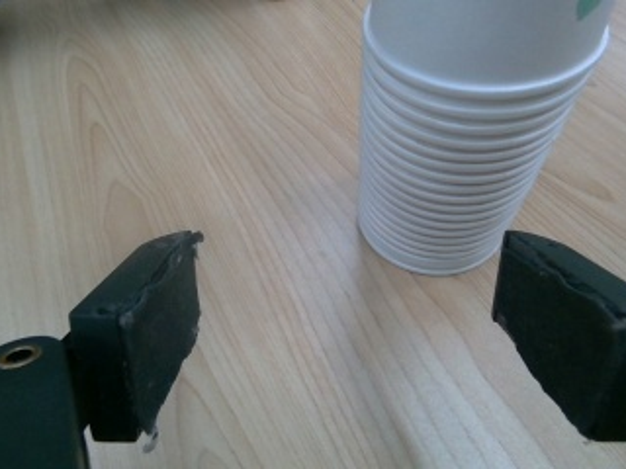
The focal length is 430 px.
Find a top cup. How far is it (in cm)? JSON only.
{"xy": [476, 45], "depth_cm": 10.6}
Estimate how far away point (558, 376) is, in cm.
7.7
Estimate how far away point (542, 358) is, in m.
0.082
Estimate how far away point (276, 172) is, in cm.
23.8
